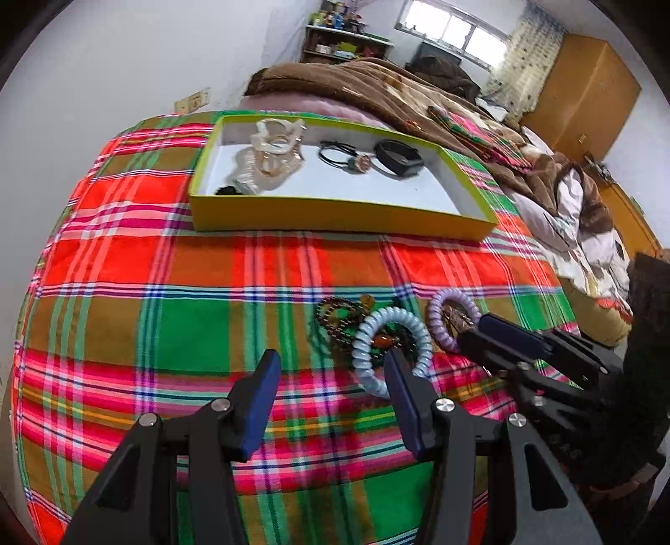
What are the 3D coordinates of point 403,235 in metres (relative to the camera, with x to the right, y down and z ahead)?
(0.062, -0.045, 0.212)

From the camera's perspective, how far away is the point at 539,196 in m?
0.566

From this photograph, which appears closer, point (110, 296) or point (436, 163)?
point (110, 296)

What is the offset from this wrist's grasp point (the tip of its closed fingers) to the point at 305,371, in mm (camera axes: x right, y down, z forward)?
(-14, 11, 6)

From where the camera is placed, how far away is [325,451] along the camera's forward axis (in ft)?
0.373

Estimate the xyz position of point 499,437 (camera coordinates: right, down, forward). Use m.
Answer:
(0.056, 0.050, 0.062)

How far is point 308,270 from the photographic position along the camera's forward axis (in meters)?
0.170

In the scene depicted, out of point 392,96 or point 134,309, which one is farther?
point 392,96

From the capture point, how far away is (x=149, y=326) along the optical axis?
0.398 feet

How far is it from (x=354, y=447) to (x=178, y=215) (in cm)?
19.8

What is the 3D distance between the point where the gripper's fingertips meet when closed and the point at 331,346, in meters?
0.017

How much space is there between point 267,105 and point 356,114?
17.6 centimetres

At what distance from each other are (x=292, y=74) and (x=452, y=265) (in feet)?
1.612

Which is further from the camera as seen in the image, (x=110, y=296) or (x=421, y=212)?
(x=421, y=212)

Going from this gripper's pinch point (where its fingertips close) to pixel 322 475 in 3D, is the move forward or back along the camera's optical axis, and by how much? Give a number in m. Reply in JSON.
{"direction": "back", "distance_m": 0.024}

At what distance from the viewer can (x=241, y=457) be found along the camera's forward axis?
0.209 ft

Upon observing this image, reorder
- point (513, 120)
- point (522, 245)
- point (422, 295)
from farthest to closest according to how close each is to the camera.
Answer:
point (513, 120) → point (522, 245) → point (422, 295)

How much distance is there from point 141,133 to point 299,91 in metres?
0.315

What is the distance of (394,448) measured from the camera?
4.75 inches

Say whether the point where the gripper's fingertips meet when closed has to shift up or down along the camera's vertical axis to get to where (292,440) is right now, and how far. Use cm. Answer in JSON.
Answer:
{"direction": "down", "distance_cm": 4.2}

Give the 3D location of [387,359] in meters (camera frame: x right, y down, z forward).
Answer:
(0.026, 0.033, 0.114)

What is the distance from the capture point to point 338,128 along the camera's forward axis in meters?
0.257

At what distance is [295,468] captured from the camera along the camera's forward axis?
0.105 metres

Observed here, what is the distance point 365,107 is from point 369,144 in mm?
228

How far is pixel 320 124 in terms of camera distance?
0.820ft

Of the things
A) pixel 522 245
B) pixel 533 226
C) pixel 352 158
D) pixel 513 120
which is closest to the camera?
pixel 352 158

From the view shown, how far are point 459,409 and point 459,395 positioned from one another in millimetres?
89
